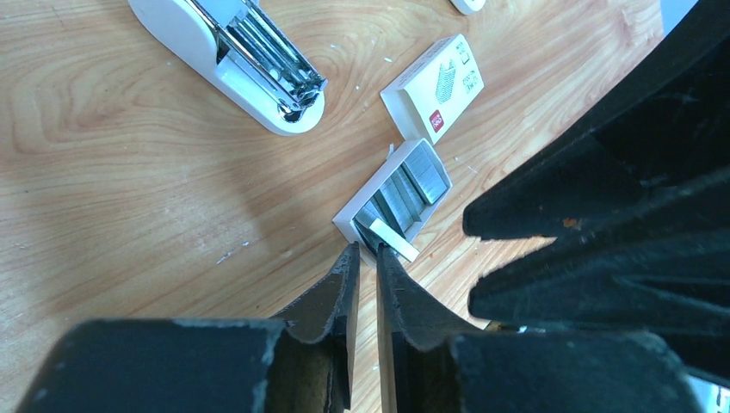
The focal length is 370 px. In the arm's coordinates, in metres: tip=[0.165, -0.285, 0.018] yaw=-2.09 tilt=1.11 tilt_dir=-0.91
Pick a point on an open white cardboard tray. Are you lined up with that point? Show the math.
Open white cardboard tray: at (349, 219)
Where the gripper would land if it went straight down: (368, 253)
Gap right in the picture: about -0.010 m
Gap up in the picture: about 0.013 m
Picture right, in the arm's axes = (cos(yaw), sin(yaw)) = (cos(-2.09), sin(-2.09)) = (-0.496, -0.868)
Picture up, in the arm's axes = (-sin(yaw), cos(yaw)) = (0.868, -0.496)
Move = gap right * picture right + gap up * picture up = -0.010 * (-0.496, -0.868) + 0.013 * (0.868, -0.496) = (0.016, 0.002) m
Goal = tip + move = (0.165, -0.285) + (0.016, 0.002) = (0.181, -0.283) m
Distance to move = sqrt(0.016^2 + 0.002^2) = 0.016 m
Lined up (within 0.02 m)? 0.016 < 0.02, so yes
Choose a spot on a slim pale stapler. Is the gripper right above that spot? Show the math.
Slim pale stapler: at (259, 64)
Where the gripper would land if it went straight down: (368, 253)
Gap right in the picture: about -0.051 m
Gap up in the picture: about 0.059 m
Picture right, in the arm's axes = (cos(yaw), sin(yaw)) = (cos(-2.09), sin(-2.09)) = (-0.496, -0.868)
Picture up, in the arm's axes = (-sin(yaw), cos(yaw)) = (0.868, -0.496)
Move = gap right * picture right + gap up * picture up = -0.051 * (-0.496, -0.868) + 0.059 * (0.868, -0.496) = (0.077, 0.015) m
Goal = tip + move = (0.165, -0.285) + (0.077, 0.015) = (0.242, -0.270) m
Distance to move = sqrt(0.077^2 + 0.015^2) = 0.078 m
Lined up (within 0.02 m)? 0.078 >= 0.02, so no
